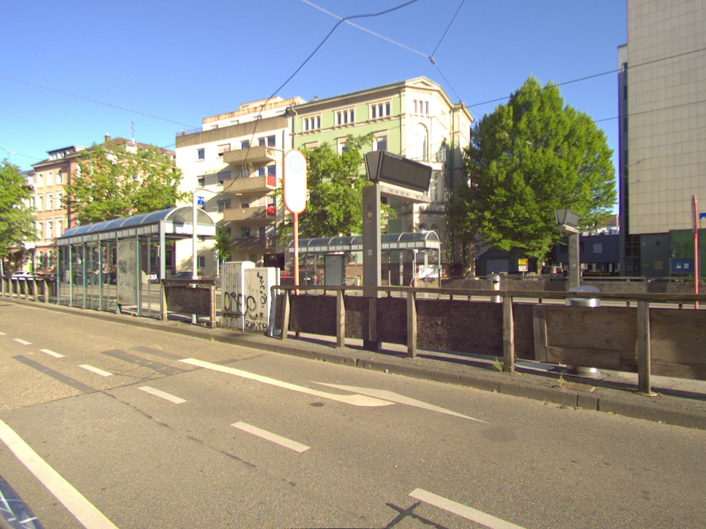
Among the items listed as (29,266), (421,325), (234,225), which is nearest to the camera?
(421,325)

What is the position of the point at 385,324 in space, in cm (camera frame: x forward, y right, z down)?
(683, 50, 90)

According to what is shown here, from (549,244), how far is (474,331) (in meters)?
31.2

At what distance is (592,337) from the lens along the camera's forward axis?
502cm

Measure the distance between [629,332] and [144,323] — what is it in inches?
404

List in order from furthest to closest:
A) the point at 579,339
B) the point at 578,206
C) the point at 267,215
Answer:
the point at 267,215 → the point at 578,206 → the point at 579,339

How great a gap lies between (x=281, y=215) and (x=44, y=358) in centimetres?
3432

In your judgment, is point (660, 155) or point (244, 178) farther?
point (244, 178)

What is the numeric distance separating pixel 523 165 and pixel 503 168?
191 centimetres

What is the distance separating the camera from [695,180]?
1253 inches

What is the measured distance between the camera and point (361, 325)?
23.4ft

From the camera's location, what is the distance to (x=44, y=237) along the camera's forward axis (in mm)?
58693

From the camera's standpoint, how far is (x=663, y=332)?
4614mm

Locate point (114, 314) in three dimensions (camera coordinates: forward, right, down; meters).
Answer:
(13.71, -7.52, 1.52)

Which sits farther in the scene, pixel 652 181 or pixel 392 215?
pixel 652 181

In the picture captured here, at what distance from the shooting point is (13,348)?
8.37 metres

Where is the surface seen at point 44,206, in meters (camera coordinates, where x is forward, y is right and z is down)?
(58.84, -41.98, -7.67)

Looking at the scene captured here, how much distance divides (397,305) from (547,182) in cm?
2600

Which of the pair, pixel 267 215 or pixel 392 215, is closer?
pixel 392 215

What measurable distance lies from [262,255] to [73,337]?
32.7m

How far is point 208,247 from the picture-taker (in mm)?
44977

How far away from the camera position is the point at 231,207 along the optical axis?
4372cm

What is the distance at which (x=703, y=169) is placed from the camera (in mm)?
31536
